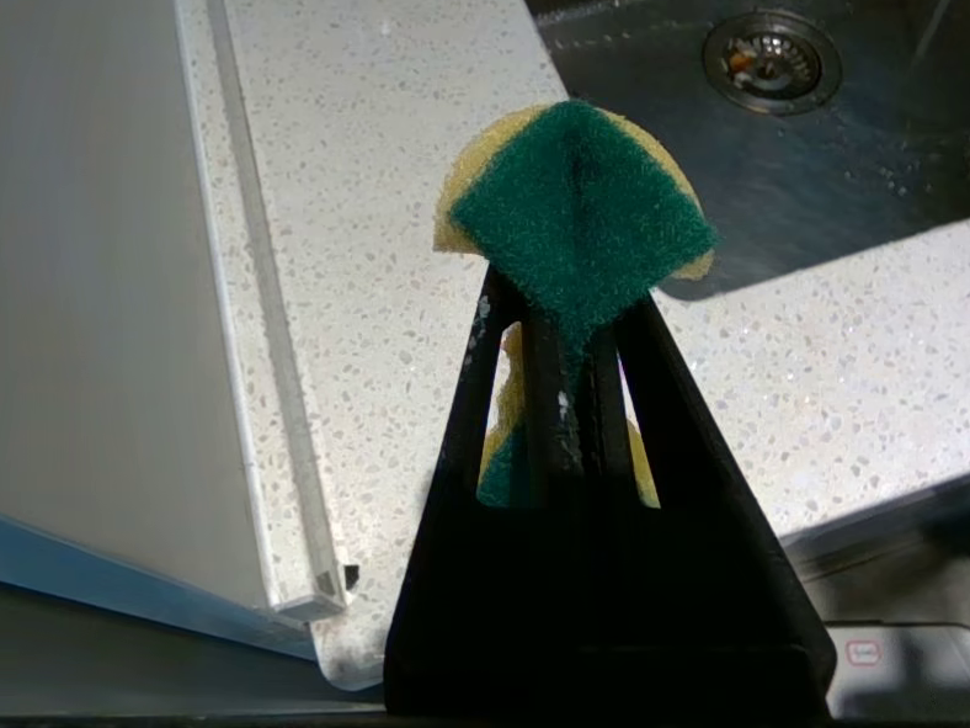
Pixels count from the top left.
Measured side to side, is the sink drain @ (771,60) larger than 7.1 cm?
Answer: Yes
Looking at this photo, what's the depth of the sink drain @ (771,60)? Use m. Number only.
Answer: 0.699
